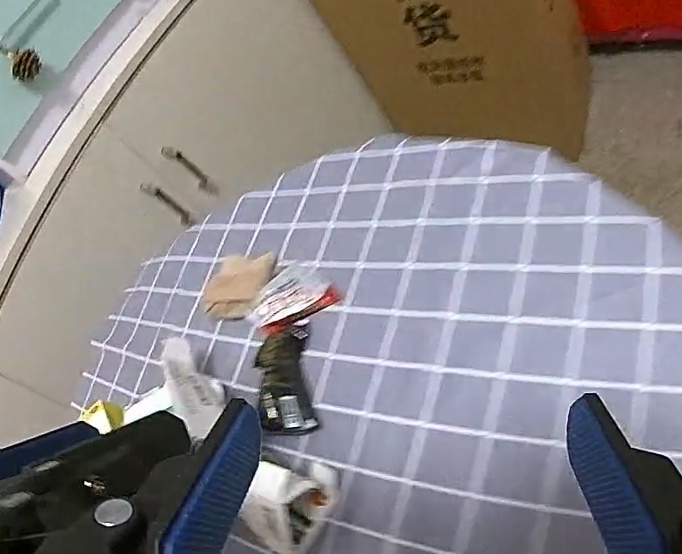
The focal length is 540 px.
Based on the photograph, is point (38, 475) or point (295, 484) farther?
point (295, 484)

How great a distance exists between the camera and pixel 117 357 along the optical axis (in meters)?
0.474

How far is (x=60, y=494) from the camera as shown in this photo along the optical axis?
0.106 meters

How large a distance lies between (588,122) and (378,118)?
520 mm

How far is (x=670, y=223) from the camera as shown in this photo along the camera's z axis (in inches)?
37.32

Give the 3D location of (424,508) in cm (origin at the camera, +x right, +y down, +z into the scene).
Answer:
(4.1, 12.2, 26.2)

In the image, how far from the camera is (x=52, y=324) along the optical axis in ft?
2.205

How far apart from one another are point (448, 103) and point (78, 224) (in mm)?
817

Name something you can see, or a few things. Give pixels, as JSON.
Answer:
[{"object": "crumpled wrapper", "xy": [295, 504]}]

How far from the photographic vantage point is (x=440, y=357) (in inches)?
11.89

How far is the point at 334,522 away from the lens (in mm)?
285

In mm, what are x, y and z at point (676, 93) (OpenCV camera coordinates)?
(809, -455, 1071)

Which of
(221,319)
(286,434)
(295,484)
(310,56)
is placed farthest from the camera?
(310,56)

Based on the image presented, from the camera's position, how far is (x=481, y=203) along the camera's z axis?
0.339 meters

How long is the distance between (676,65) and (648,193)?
0.431 metres

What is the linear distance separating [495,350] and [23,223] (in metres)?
0.630

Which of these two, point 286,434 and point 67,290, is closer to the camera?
point 286,434

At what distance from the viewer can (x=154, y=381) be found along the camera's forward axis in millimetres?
426
